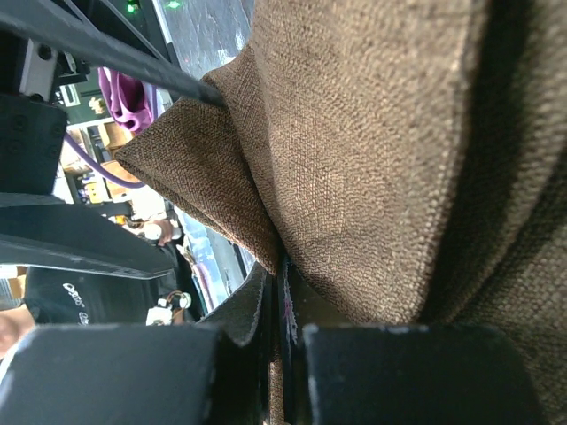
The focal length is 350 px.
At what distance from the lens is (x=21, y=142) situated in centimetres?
14.3

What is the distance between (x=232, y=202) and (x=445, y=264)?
75mm

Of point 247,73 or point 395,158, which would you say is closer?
point 395,158

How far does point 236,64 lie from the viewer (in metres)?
0.117

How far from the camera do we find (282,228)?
11.9 centimetres

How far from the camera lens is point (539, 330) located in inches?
2.16

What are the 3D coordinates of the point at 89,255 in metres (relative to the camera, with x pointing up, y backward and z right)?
(-0.014, -0.114, -0.064)

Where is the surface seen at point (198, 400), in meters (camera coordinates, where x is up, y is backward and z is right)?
(-0.018, -0.032, -0.008)

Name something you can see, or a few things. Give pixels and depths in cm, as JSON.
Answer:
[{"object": "napkin", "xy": [380, 160], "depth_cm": 6.9}]

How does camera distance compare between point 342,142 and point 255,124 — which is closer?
point 342,142

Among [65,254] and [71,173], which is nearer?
[65,254]

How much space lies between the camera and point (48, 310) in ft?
2.512

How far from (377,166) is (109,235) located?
0.346 feet

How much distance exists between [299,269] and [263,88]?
0.196 feet

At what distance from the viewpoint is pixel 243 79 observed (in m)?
0.115

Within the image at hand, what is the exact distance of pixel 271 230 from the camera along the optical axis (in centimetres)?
12.7

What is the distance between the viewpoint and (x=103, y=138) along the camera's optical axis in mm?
3398

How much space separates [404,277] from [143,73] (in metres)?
0.091
